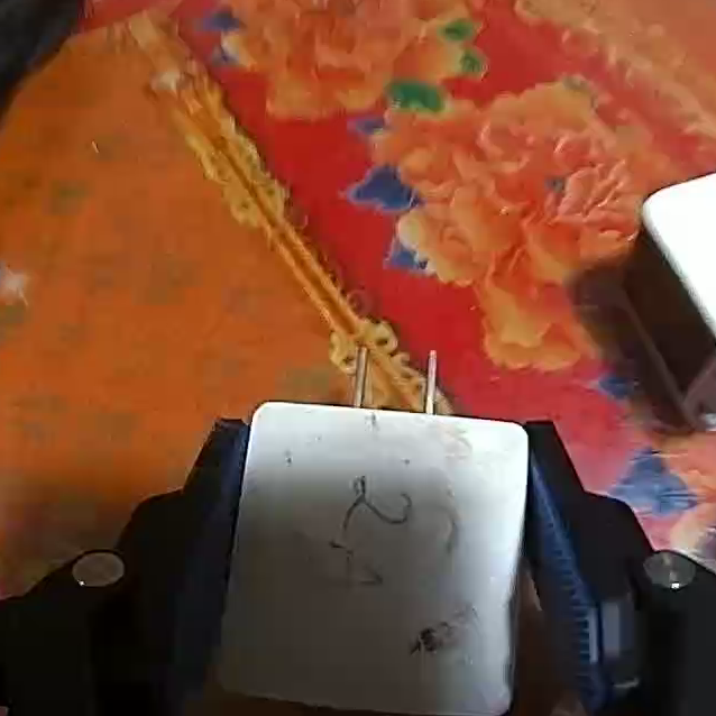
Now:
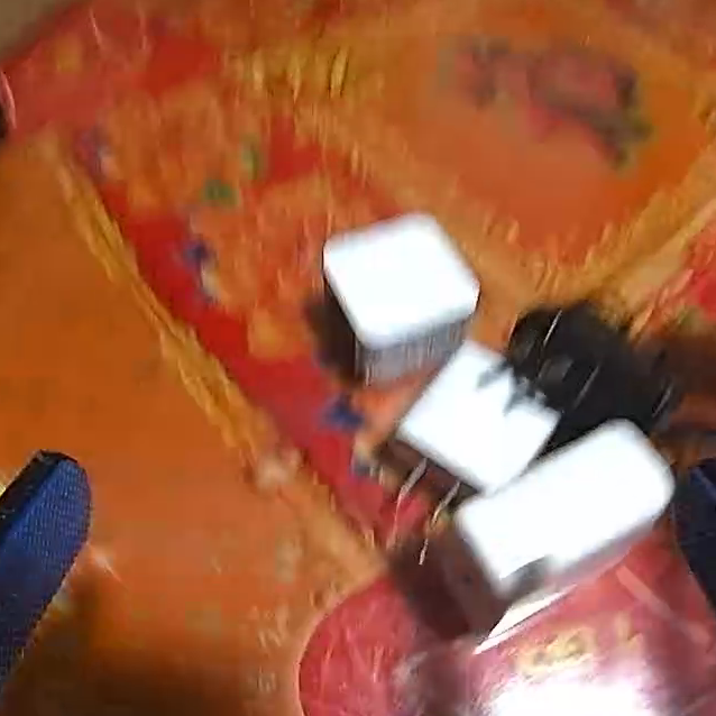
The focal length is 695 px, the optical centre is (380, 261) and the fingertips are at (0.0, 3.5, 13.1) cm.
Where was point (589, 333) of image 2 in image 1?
out of view
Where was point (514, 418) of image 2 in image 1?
out of view
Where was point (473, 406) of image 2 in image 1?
out of view
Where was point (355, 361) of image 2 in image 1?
[668, 387]
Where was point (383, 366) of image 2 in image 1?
out of view
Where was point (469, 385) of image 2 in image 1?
out of view
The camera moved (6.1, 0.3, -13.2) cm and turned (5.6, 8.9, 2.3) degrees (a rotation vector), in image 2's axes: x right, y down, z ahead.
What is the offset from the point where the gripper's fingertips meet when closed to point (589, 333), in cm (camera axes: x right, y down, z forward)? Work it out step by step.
In image 1: out of view, so can't triangulate
Estimated depth: about 25.6 cm
Right of the camera: about 8.0 cm
Down from the camera: about 2.8 cm
From the fingertips = (right, down, depth) - fingertips = (8.0, 2.8, 25.6) - (0.0, 3.5, 13.1) = (8.0, -0.7, 12.5) cm
Between the fingers? no
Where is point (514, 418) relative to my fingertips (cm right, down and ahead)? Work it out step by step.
In image 1: out of view, so can't triangulate
Estimated depth: about 25.6 cm
Right of the camera: about 5.1 cm
Down from the camera: about 6.0 cm
From the fingertips = (right, down, depth) - fingertips = (5.1, 6.0, 25.6) - (0.0, 3.5, 13.1) = (5.1, 2.5, 12.5) cm
Between the fingers? no
